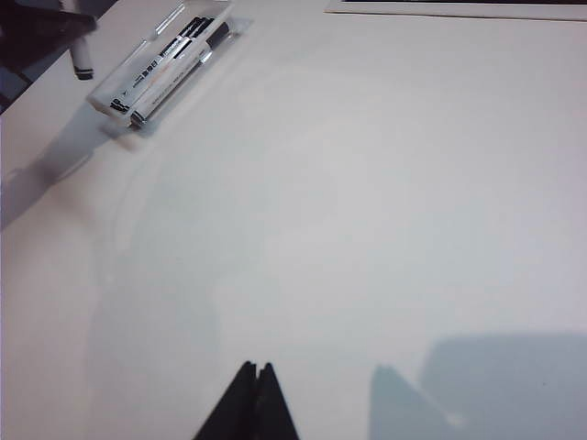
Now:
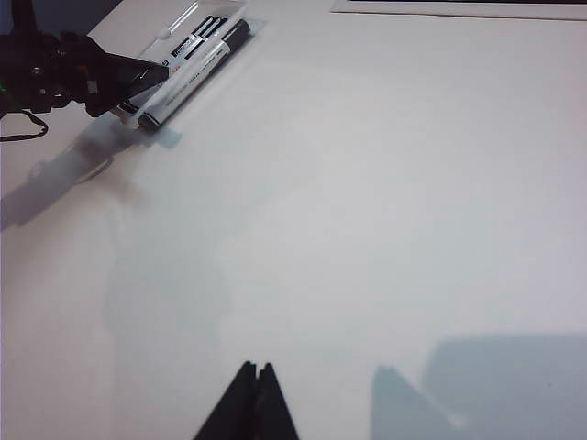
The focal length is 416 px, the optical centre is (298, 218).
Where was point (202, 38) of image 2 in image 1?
[189, 39]
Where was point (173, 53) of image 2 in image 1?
[161, 54]
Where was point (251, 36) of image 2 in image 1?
[238, 35]
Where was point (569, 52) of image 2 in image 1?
[561, 52]
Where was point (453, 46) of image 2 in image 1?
[446, 45]
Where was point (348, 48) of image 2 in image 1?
[340, 47]
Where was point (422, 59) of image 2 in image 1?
[414, 58]
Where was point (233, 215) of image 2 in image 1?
[223, 215]
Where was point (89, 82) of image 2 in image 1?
moved
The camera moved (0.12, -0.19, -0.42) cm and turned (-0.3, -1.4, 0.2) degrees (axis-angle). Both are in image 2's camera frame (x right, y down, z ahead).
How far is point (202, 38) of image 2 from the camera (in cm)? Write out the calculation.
Match in image 1: (189, 39)
Lens distortion: small
With the camera's turn undone = (189, 39) rotated by (0.3, 1.4, -0.2) degrees = (199, 38)
Shift in x = 199 - 202 = -3 px, too small to triangulate
Depth by eye ≈ 45.0 cm
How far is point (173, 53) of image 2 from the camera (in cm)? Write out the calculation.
Match in image 1: (161, 54)
Lens distortion: small
With the camera's turn undone = (161, 54) rotated by (0.3, 1.4, -0.2) degrees = (171, 53)
Shift in x = 171 - 173 = -2 px, too small to triangulate
Depth by eye ≈ 46.2 cm
